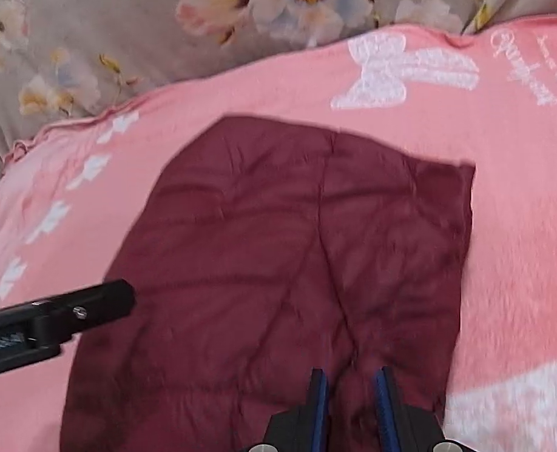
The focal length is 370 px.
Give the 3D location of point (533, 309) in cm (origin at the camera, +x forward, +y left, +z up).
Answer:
(18.9, -15.7, -4.8)

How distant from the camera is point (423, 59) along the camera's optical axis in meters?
0.548

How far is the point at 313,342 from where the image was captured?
0.156 metres

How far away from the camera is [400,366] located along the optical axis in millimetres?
143

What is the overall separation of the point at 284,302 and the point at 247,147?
0.129 metres

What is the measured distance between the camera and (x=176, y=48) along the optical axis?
28.56 inches

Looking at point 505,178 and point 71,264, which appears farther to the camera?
point 71,264

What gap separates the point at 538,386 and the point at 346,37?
0.697 meters

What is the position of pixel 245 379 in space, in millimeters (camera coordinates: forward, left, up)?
(155, 16, -66)

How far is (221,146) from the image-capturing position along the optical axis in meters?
0.272

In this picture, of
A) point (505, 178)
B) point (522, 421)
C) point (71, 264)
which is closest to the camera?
point (522, 421)

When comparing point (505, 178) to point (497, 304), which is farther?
point (505, 178)

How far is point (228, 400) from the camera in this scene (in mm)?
151

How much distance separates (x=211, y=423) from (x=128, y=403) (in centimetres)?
5.6

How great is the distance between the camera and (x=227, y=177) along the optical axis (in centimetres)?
24.8

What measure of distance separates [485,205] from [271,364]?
22.3 cm

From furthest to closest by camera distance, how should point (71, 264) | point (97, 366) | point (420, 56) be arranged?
point (420, 56), point (71, 264), point (97, 366)

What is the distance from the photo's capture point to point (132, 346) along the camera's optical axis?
0.190 meters

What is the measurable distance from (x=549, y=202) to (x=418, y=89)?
277 mm

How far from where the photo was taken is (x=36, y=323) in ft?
0.387

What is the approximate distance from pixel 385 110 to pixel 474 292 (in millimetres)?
303

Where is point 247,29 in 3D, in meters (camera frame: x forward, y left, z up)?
(0.678, 0.077, 0.392)
